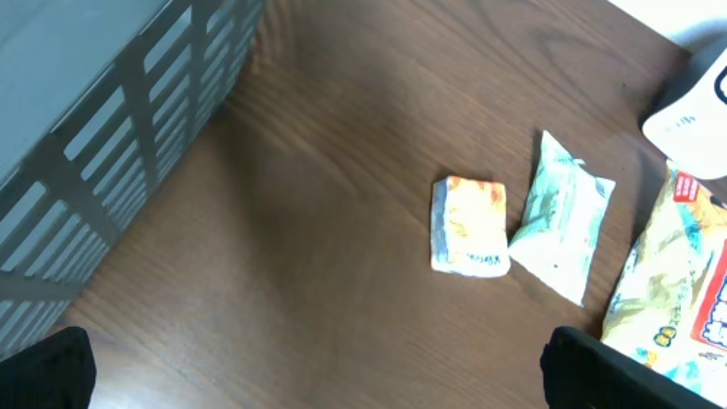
So is the yellow snack bag at (688, 323) closer to the fingertips, or the pale green pouch?

the pale green pouch

